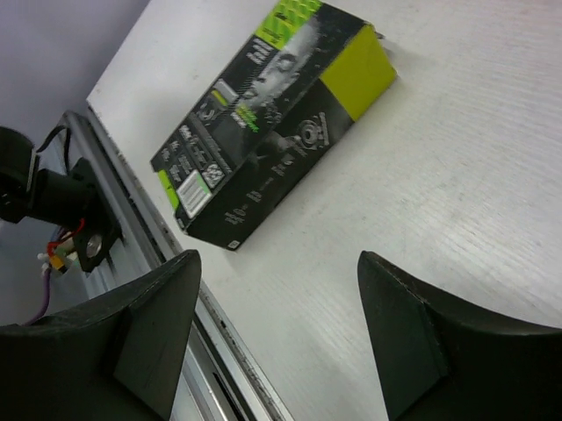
- Is the spot at column 294, row 303 further away from the camera than the spot at column 141, row 231? Return JSON.
- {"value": false}
- Range to the spot at column 292, row 66? (in inches) No need to be exact. Return JSON.
- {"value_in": 9}
- Next: the spot at column 59, row 246 or the spot at column 45, row 166, which is closer to the camera? Return JSON.
- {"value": "spot at column 59, row 246"}
- How distant is the spot at column 141, row 231 from the spot at column 265, row 322? (in inches) No need to be exact. Return JSON.
- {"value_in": 8}
- What's the distance to the spot at column 250, row 25 from the camera position? (in inches) No need to be exact. Return JSON.
- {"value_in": 15}
- the spot at column 265, row 322 further than 19 inches from cam
Return JSON.
- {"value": false}
- what's the real distance the spot at column 292, row 66 to the spot at column 294, row 303
(in inches) No need to be exact. Return JSON.
- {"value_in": 6}
- Can you measure the spot at column 45, row 166 to the spot at column 59, row 246? (in inches) No need to be exact. Return JSON.
- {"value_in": 10}
